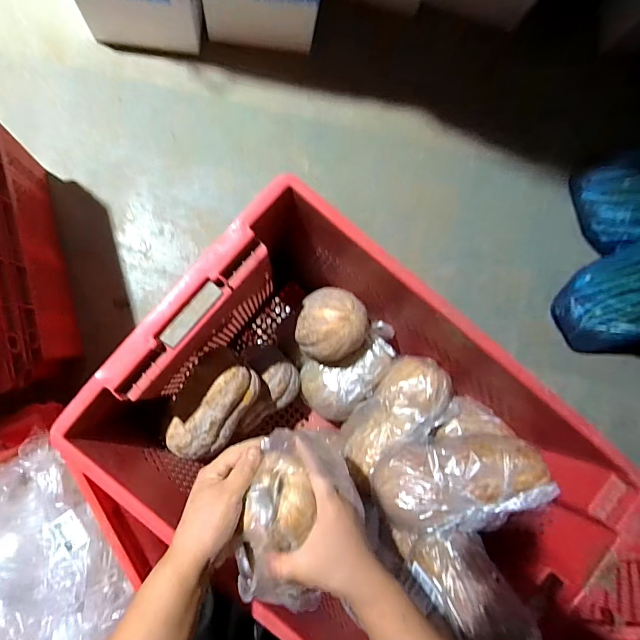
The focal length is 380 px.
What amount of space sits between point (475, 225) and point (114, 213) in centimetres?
103.0

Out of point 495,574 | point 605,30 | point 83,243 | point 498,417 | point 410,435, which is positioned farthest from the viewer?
point 605,30

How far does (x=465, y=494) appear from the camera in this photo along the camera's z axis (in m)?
0.492

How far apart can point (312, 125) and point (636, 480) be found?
43.46 inches

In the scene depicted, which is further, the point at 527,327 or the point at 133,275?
the point at 527,327

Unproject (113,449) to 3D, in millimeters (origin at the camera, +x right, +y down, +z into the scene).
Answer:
(-262, 165, 453)

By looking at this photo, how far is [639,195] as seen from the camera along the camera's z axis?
114.4 cm

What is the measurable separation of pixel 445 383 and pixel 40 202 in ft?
3.215

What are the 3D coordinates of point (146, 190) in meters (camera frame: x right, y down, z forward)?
(-0.483, -0.357, 1.020)

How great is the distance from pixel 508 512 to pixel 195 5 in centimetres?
125.0

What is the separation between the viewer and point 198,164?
3.424 feet

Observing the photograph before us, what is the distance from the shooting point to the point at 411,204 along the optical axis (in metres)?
1.259

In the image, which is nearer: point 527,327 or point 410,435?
point 410,435

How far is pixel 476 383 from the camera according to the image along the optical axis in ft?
1.969

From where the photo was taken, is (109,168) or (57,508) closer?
(57,508)

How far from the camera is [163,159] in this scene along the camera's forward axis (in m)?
1.032

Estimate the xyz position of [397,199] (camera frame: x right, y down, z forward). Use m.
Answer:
(0.239, -0.384, 1.266)

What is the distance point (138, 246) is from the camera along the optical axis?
100.4 centimetres

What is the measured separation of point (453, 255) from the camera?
1226mm

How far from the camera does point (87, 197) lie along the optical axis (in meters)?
0.988

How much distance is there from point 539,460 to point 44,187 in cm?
121.8

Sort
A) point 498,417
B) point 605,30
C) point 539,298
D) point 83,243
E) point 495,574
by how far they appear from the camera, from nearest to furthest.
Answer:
point 495,574 < point 498,417 < point 83,243 < point 539,298 < point 605,30

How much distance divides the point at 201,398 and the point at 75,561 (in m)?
0.384
